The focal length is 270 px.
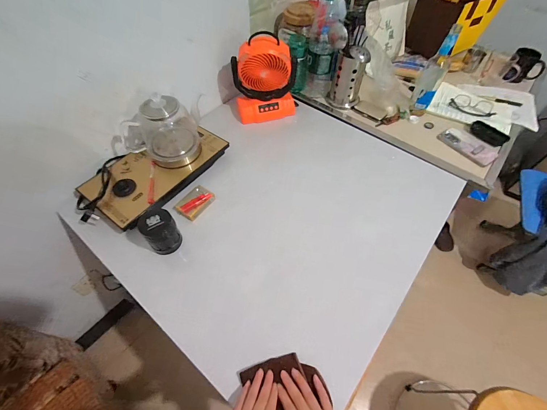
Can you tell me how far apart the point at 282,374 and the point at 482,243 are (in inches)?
64.80

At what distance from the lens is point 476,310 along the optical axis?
1.35m

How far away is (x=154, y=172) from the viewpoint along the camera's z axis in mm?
718

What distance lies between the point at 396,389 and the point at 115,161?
130.0 cm

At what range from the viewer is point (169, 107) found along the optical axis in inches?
26.03

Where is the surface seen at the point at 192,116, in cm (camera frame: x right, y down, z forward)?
(-21.8, -23.9, 72.8)

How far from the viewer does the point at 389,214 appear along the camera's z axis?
2.407 feet

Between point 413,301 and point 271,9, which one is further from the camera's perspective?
point 413,301

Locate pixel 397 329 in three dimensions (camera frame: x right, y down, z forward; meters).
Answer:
(0.636, 0.638, 1.383)

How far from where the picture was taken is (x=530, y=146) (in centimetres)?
163.0

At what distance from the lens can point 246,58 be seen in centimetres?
76.9

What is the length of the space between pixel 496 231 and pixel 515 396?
1102mm

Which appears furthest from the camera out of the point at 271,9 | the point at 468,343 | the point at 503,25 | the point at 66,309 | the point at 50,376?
the point at 503,25

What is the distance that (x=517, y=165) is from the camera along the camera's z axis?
1679 millimetres

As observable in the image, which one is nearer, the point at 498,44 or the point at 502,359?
the point at 502,359

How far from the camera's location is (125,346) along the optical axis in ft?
4.00

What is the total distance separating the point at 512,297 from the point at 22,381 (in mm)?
1979

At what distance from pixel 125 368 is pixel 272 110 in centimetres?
126.4

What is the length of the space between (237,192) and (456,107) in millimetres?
821

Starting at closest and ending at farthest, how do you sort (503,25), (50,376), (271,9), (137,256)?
(137,256) < (50,376) < (271,9) < (503,25)

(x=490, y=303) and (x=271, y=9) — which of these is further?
(x=490, y=303)

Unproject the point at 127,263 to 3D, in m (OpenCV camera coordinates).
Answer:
(-0.349, 0.139, 0.643)

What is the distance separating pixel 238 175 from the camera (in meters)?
0.81
